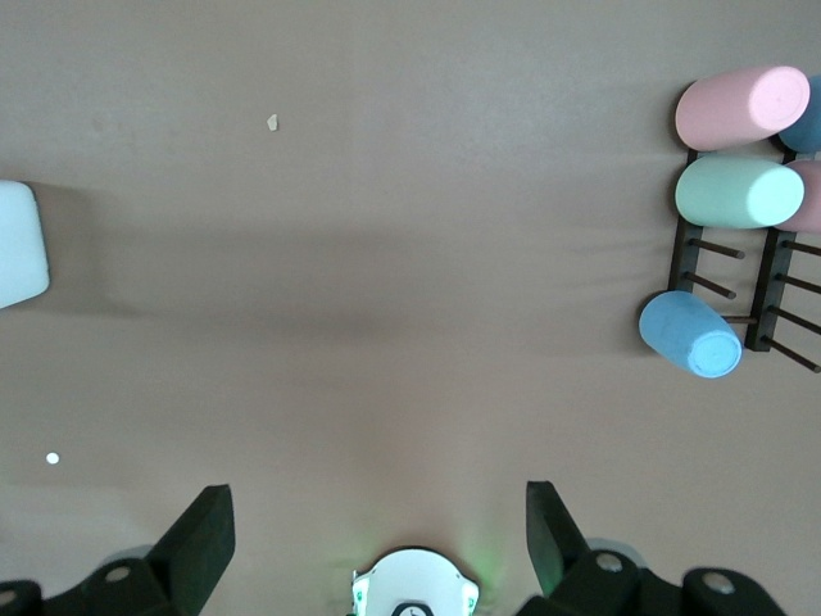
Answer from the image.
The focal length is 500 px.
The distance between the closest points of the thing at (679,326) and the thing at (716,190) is 7.7 centimetres.
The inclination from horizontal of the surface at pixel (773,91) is 4°.
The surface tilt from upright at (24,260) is 3°.
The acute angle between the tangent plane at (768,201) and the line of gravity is 85°.
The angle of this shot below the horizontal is 73°.
